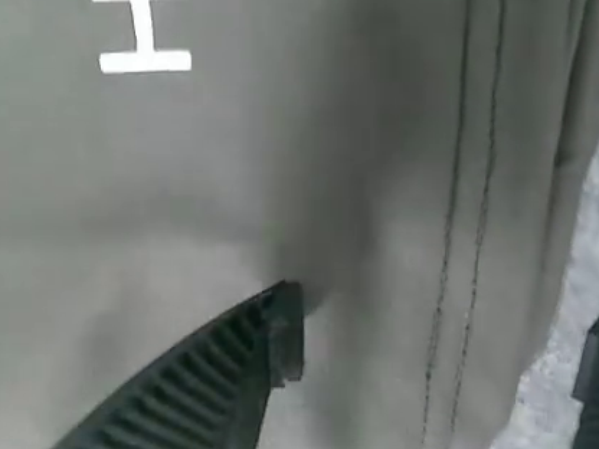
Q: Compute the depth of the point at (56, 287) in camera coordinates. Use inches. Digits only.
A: 5.7
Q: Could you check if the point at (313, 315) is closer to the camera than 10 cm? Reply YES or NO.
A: NO
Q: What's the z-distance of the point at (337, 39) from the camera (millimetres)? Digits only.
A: 118
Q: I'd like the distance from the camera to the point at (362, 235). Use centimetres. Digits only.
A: 13.5
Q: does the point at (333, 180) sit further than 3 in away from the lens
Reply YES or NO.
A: YES
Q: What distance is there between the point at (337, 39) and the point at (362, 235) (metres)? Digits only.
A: 0.041
